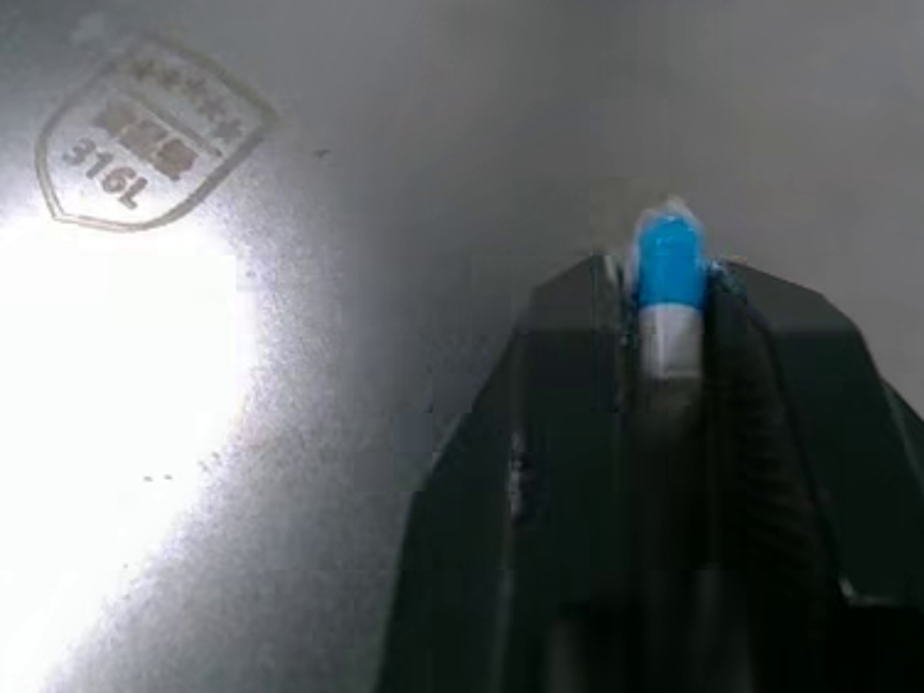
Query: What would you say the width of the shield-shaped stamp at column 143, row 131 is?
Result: About 24 mm
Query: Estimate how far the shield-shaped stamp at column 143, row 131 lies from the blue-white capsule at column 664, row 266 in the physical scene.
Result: About 61 mm
